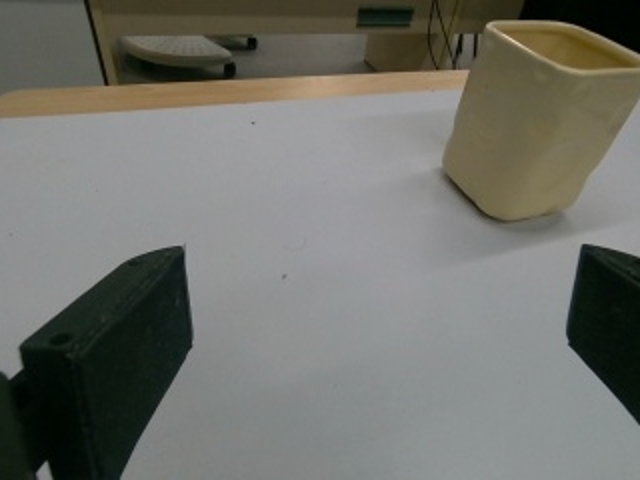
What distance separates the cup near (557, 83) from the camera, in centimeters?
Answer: Estimated at 22.7 cm.
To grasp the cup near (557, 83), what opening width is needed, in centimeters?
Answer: About 9.6 cm, judging by the image.
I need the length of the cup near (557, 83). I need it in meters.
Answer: 0.137 m, roughly.
